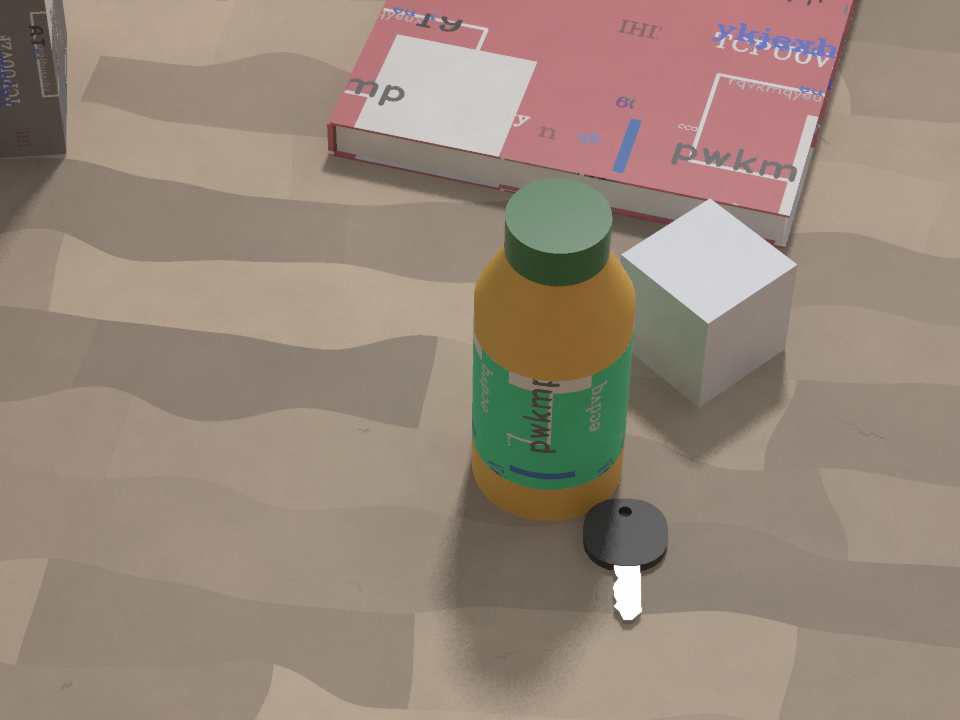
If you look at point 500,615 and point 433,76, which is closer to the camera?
point 500,615

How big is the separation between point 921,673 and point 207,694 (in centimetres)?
20.6

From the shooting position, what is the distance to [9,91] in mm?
876

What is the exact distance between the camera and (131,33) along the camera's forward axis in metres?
0.943

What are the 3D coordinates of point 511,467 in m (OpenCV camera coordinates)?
(0.009, 0.032, 0.780)

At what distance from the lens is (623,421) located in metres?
0.782

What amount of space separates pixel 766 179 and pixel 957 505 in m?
0.137

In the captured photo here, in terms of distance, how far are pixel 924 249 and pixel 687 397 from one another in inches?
4.20

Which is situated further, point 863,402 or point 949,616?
point 863,402

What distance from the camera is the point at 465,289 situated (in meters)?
0.859

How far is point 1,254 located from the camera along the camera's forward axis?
0.867m

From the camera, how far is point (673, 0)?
0.935 m

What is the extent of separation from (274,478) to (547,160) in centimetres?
15.3

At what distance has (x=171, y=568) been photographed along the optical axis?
78.0 cm

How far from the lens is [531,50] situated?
36.05 inches

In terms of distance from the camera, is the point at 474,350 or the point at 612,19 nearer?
the point at 474,350

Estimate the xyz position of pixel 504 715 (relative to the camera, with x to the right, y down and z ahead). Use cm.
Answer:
(0.7, 10.1, 74.6)
